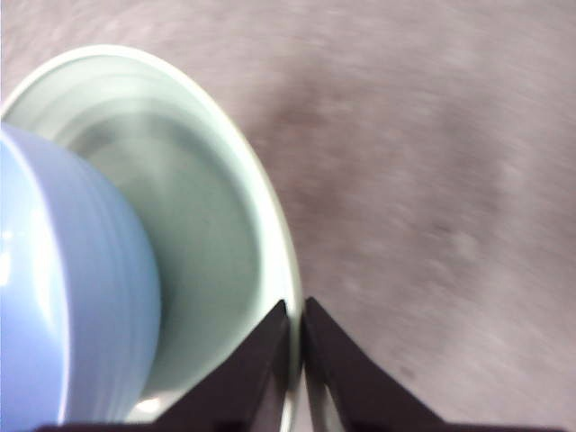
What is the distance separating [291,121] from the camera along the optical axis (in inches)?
11.67

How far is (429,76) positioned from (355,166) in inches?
2.77

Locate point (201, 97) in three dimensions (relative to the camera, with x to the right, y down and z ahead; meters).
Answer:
(-0.032, -0.040, 0.138)

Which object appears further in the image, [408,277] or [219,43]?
[219,43]

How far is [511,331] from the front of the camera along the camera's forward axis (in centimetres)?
20.0

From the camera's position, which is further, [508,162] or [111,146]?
[508,162]

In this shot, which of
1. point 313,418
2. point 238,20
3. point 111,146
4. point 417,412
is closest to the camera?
point 417,412

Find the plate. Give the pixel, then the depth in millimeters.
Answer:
[207,233], 151 millimeters

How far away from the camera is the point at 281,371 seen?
9.7 cm

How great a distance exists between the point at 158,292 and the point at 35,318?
0.070 meters

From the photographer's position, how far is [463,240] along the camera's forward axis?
0.220 m

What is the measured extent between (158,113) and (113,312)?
0.076 metres

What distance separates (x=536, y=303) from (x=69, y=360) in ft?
0.652

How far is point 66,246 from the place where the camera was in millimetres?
104

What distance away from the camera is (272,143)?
11.81 inches

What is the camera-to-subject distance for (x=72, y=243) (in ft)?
0.346

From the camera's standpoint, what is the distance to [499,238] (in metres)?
0.212

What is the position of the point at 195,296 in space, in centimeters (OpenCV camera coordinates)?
(-3.7, 3.1, 15.3)

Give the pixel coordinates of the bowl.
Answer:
(62, 297)
